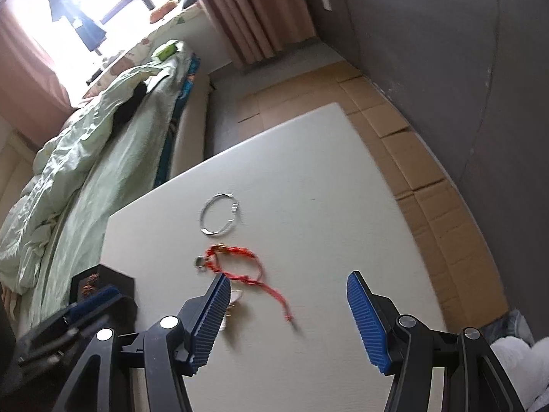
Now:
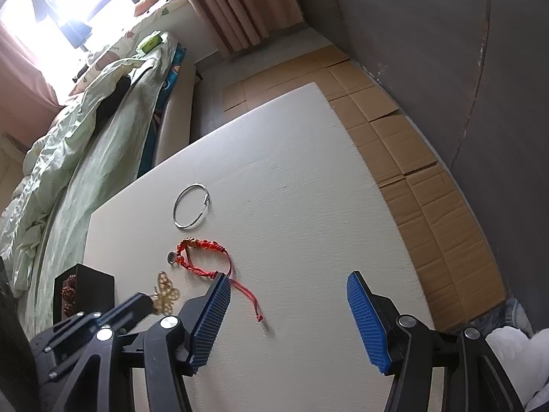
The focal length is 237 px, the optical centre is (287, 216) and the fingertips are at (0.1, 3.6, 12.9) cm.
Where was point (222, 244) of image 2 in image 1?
[252, 250]
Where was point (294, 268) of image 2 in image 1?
[321, 272]
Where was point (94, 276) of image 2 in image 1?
[115, 277]
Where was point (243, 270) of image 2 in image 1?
[272, 274]
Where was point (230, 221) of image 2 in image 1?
[260, 229]
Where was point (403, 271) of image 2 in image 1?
[419, 279]
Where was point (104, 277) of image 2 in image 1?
[124, 278]
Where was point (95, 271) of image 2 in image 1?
[116, 272]
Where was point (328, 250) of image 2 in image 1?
[352, 257]
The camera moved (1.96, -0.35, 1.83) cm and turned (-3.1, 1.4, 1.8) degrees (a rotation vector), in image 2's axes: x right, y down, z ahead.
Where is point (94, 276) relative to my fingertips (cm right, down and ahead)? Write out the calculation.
Same point in image 1: (115, 277)
Lens distortion: too large to triangulate
Depth: about 21.2 cm
Right of the camera: about -23.8 cm
Down from the camera: about 7.4 cm
From the fingertips = (right, down, depth) - fingertips = (-23.8, 7.4, 21.2) - (0.1, 3.6, 12.9) = (-23.9, 3.8, 8.3) cm
Between the fingers? no
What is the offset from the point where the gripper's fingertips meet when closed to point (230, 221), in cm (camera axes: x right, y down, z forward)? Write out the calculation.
Same point in image 1: (260, 229)
Lens distortion: small
With the camera's turn undone = (260, 229) rotated by (3.1, -1.4, -1.8) degrees = (254, 217)
Shift in x = 254 - 230 = 24 px
Pixels from centre = 254 - 287 = -33 px
Depth = (focal length * move right - pixels from centre * move ahead) / shift = (237 * 1.96 - (-33) * 1.83) / 24 = (464.52 - (-60.39)) / 24 = 524.91 / 24 = 21.9 cm
Right of the camera = (x - centre x) * depth / focal length = (230 - 287) * 21.9 / 237 = -5.3 cm
Down from the camera = (y - centre y) * depth / focal length = (221 - 216) * 21.9 / 237 = 0.5 cm
From the fingertips = (right, down, depth) - fingertips = (-5.3, 0.5, 21.9) - (0.1, 3.6, 12.9) = (-5.4, -3.1, 9.0) cm
Between the fingers? no
